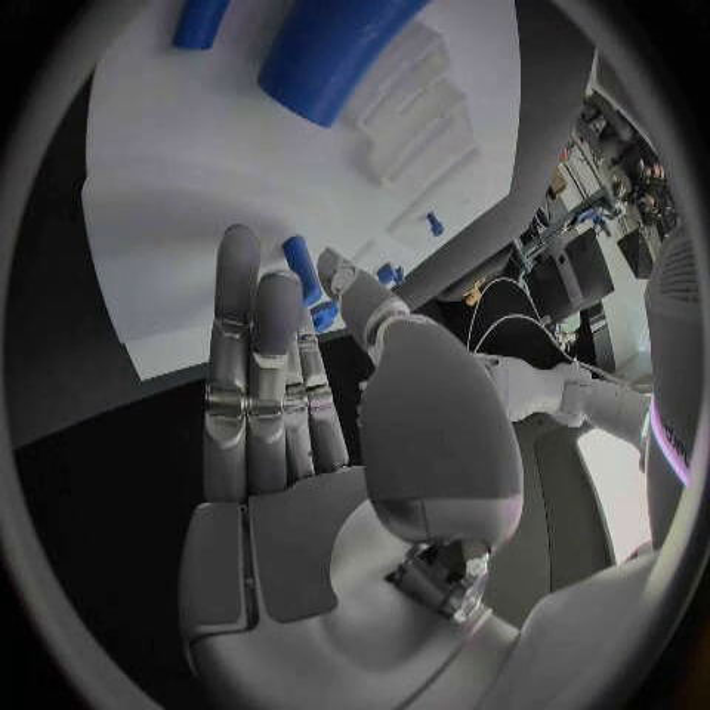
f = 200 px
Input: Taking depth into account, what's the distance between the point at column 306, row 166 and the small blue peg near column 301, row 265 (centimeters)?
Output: 5 cm.
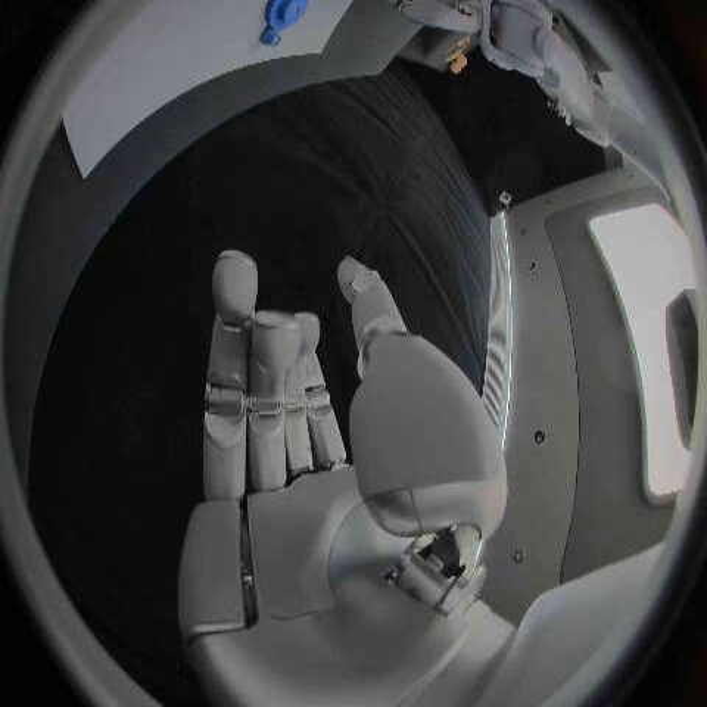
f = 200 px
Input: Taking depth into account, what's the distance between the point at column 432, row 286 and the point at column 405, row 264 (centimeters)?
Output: 25 cm.
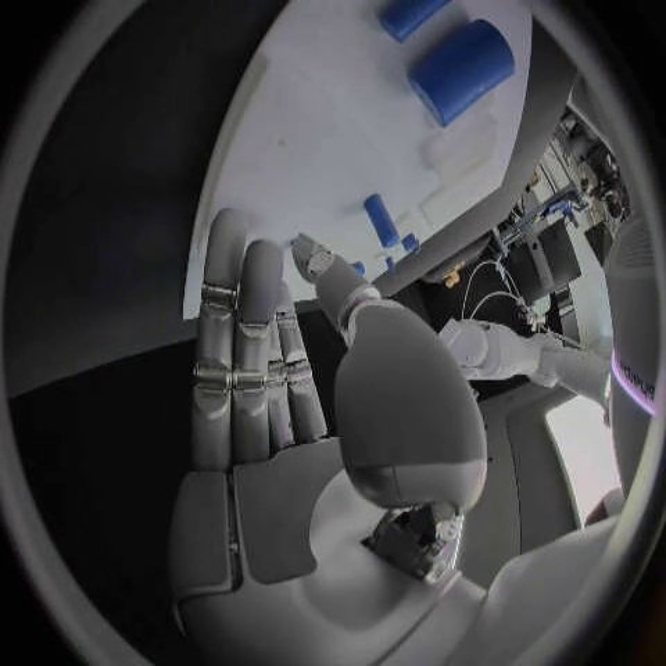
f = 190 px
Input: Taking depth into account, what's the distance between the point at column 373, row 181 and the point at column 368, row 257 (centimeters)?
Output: 16 cm.
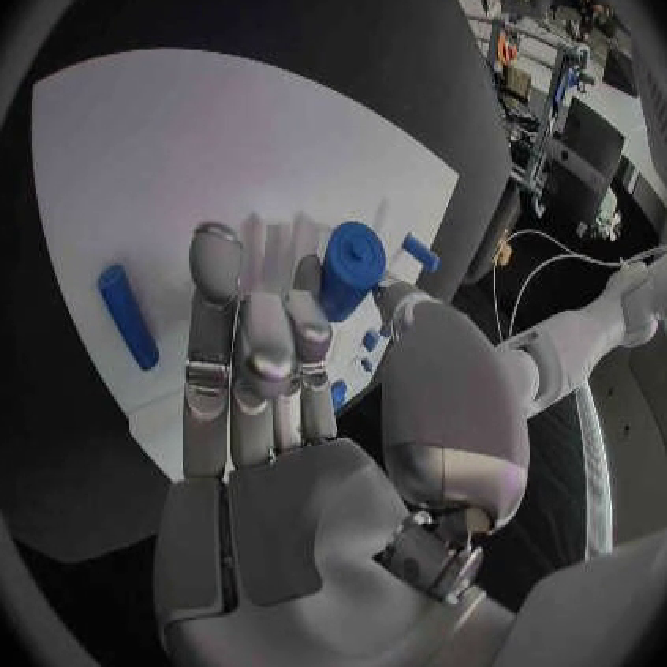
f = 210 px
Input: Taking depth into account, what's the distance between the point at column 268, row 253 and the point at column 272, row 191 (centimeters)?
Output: 3 cm.
